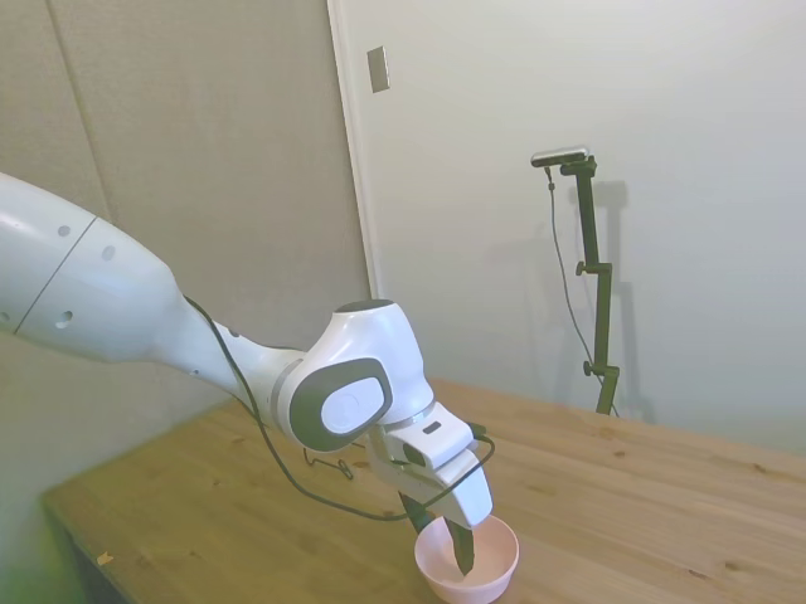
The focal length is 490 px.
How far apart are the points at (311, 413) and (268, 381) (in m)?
0.084
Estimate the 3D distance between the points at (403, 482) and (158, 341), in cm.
33.2
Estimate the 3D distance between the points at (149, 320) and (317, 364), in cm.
15.7
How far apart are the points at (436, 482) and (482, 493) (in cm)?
5.3
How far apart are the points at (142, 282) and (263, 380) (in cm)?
18.8
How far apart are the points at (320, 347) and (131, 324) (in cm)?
17.8
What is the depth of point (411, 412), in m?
0.535
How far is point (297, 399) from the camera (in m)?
0.465
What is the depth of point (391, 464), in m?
0.615
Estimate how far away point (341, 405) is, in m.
0.474
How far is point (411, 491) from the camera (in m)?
0.596
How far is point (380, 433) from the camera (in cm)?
54.4
